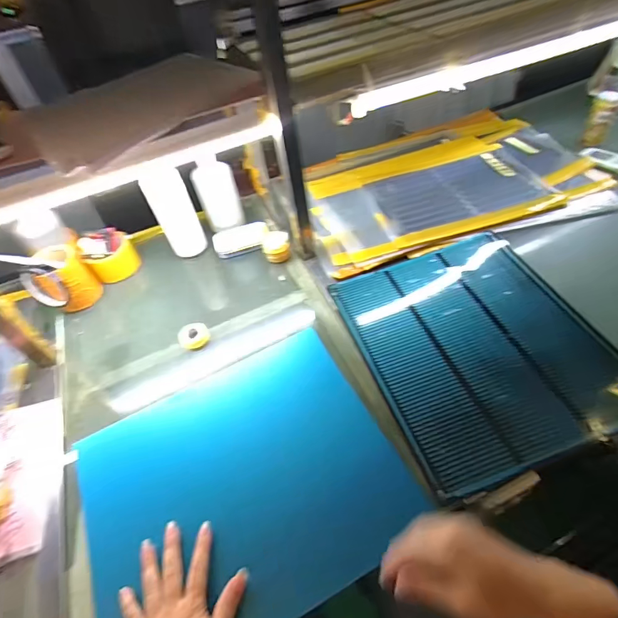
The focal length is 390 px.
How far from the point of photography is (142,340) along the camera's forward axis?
698 millimetres

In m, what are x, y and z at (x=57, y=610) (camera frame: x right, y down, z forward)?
(-0.289, 0.347, 0.452)

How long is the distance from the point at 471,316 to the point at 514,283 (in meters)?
0.111

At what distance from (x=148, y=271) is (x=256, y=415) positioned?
1.407 feet

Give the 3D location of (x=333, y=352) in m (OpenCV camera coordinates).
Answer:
(0.040, 0.072, 0.647)

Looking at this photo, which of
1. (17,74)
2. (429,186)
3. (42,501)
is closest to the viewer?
(42,501)

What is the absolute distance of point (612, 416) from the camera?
0.567m

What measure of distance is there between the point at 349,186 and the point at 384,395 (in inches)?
20.57

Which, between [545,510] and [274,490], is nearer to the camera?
[274,490]

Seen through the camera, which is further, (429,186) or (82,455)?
(429,186)

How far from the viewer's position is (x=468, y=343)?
0.617 metres

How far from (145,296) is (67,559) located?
0.497 m

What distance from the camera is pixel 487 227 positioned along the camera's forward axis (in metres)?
0.745

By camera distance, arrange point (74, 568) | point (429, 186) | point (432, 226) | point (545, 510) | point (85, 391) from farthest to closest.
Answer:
point (545, 510) → point (429, 186) → point (432, 226) → point (85, 391) → point (74, 568)

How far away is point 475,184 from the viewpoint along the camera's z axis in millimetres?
840

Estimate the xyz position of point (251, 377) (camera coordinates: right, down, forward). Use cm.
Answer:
(-9.1, 10.9, 62.4)

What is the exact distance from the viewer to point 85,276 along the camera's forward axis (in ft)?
2.475

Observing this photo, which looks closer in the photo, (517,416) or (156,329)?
(517,416)

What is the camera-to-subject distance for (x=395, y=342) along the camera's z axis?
63.1cm

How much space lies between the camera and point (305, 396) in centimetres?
59.2

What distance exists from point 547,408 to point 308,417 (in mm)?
339

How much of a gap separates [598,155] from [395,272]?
0.511m

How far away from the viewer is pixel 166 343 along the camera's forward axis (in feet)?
2.330
